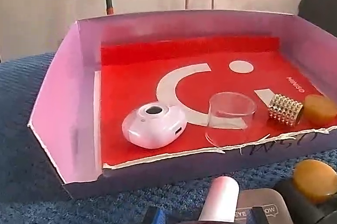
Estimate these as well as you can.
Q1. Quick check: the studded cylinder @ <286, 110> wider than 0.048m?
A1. No

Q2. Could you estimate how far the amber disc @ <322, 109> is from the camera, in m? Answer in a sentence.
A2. The camera sees the amber disc @ <322, 109> at a depth of 0.251m.

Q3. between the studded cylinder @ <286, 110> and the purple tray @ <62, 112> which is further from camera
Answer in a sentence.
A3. Between the purple tray @ <62, 112> and the studded cylinder @ <286, 110>, the one that lies farther from the camera is the studded cylinder.

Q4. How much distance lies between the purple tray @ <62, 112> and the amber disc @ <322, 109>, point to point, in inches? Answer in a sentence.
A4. Measured in 3D, the distance from the purple tray @ <62, 112> to the amber disc @ <322, 109> is 9.4in.

